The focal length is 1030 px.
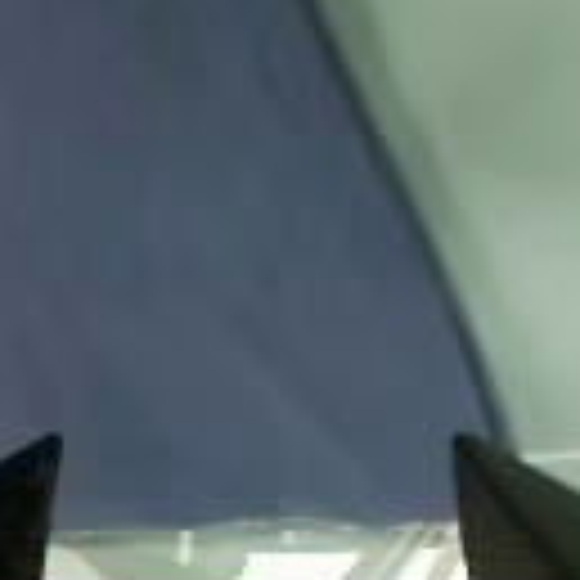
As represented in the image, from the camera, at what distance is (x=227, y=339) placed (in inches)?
10.29

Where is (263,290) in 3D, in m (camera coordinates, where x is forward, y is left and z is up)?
(0.249, 0.007, 0.000)

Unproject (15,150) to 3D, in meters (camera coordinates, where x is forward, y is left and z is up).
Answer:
(0.275, 0.074, 0.038)

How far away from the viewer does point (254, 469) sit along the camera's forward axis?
0.901 feet

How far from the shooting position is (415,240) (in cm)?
22.2

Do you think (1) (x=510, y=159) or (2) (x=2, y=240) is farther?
(2) (x=2, y=240)

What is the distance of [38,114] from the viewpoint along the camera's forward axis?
0.870ft

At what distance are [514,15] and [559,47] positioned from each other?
0.034 ft

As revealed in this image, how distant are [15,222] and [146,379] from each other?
5.8 cm

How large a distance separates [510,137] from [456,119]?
11 millimetres

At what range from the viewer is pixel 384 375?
24.0 cm

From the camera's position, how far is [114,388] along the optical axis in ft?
0.96

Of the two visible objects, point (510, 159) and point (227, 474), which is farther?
point (227, 474)

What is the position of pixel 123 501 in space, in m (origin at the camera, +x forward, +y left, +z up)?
(0.309, 0.050, -0.063)

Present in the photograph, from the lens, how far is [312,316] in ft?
0.80

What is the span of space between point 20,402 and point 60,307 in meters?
0.04

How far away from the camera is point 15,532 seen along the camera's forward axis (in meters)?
0.17

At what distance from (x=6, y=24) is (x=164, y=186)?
5.9 centimetres

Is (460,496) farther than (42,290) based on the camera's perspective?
No

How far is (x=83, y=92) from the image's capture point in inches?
10.00

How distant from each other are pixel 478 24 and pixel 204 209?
0.272 ft
